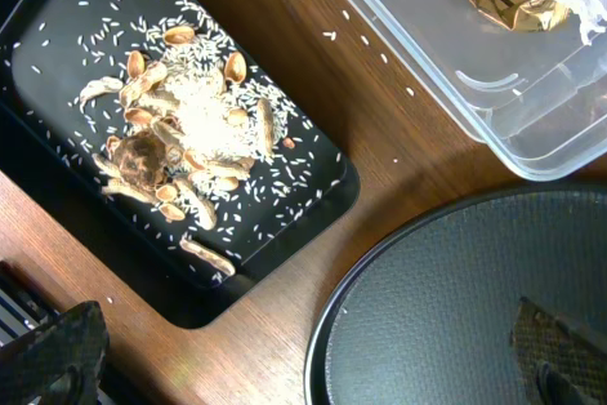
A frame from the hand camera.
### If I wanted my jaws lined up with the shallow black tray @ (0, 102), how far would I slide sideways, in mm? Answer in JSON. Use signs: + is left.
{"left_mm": 242}

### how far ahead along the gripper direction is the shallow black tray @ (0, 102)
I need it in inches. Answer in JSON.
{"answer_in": 9.5}

